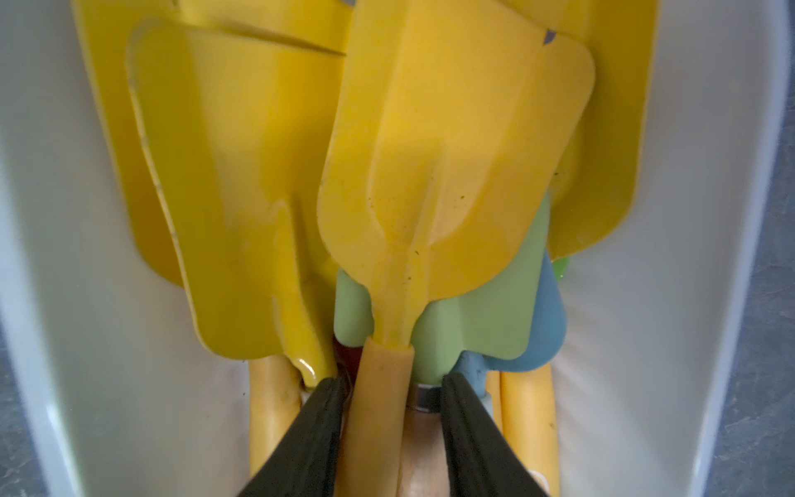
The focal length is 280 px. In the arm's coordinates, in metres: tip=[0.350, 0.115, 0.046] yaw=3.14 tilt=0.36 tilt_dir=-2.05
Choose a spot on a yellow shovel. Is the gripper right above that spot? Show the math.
Yellow shovel: pixel (445, 149)
Where the gripper would land: (392, 400)
Error right in the image ≈ 0.014 m
Error up in the image ≈ 0.077 m
Image right, in the arm's axes = (cos(yaw), sin(yaw)) = (cos(3.14), sin(3.14)) = (-1.000, 0.002)
Image up, in the arm's axes = (-sin(yaw), cos(yaw)) = (-0.002, -1.000)
Move = error right · image right + error up · image up = 0.014 · (-1.000, 0.002) + 0.077 · (-0.002, -1.000) = (-0.014, -0.077) m
Goal = tip + move = (0.350, 0.115) + (-0.014, -0.077) = (0.336, 0.038) m
Length of the move = √((-0.014)² + (-0.077)²) = 0.078 m
Lined up (within 0.02 m)? 0.078 ≥ 0.02, so no
